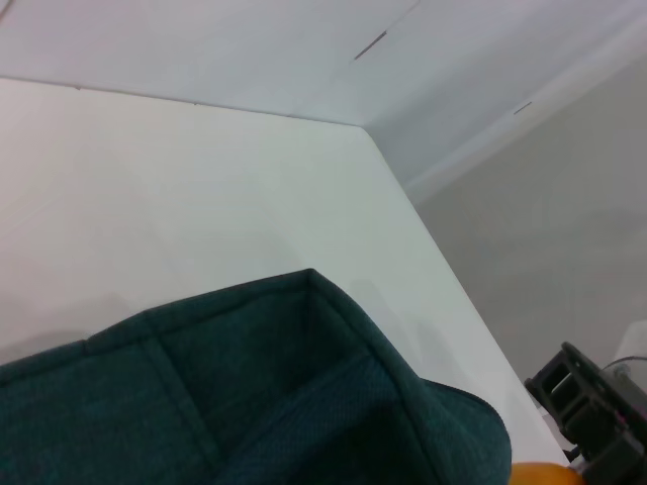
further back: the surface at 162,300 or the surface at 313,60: The surface at 313,60
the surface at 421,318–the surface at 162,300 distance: 38.2 centimeters
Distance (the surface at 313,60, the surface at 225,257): 23.5 centimeters
